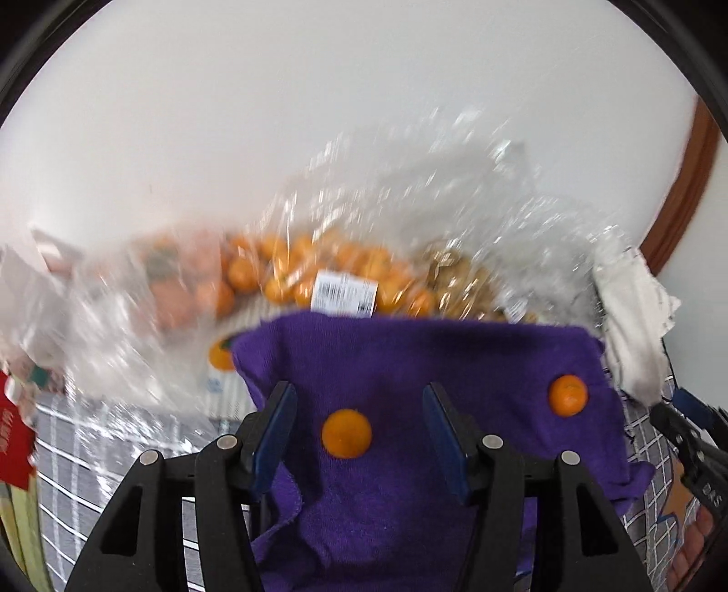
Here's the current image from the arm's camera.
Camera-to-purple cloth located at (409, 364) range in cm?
23.1 cm.
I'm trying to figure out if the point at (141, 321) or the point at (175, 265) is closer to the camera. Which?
The point at (141, 321).
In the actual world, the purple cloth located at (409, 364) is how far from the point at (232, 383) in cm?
15.1 cm.
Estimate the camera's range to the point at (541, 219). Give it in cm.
25.9 cm.
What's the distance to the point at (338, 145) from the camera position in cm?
20.5 cm.
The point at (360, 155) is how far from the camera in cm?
21.5 cm.
